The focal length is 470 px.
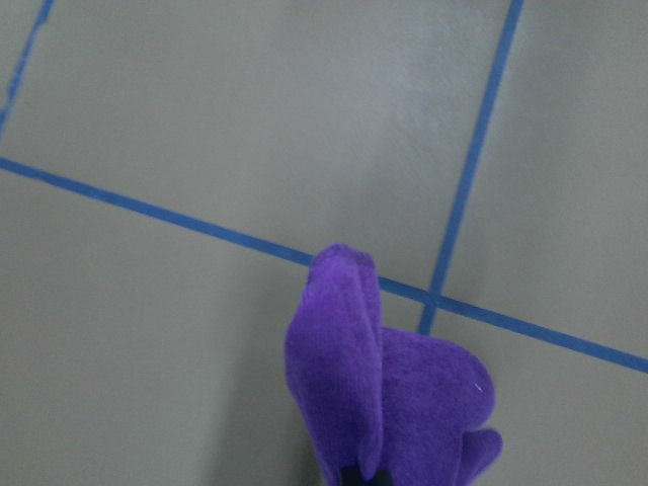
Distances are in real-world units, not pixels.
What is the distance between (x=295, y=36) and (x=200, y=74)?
0.286 ft

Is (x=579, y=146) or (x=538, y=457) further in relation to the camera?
(x=579, y=146)

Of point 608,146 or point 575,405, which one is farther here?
point 608,146

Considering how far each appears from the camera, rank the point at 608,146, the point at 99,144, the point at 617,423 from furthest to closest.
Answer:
1. the point at 99,144
2. the point at 608,146
3. the point at 617,423

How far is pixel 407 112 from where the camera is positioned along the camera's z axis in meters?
0.383

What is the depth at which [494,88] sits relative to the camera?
37.9cm

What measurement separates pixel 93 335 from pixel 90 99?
0.669 ft

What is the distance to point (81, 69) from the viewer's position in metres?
0.415

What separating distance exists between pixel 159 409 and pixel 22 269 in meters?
0.167

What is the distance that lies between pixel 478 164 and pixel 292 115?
0.515 ft

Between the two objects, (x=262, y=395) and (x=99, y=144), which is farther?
(x=99, y=144)

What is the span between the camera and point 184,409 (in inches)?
14.41

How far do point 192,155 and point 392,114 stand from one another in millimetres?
170

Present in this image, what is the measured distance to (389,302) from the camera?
0.364m

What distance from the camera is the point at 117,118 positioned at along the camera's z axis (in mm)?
405

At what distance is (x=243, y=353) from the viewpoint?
0.368 meters

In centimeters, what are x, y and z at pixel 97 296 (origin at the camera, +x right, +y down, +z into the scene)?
(-18.7, 4.5, 38.5)

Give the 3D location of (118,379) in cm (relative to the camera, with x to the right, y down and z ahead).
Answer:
(-16.5, 11.0, 37.4)

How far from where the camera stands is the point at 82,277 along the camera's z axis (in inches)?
15.28

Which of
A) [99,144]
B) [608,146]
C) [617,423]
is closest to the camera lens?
[617,423]

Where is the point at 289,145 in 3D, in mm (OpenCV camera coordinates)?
(-30, -80, 388)

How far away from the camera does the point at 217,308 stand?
1.230ft

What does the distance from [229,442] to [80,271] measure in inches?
7.31
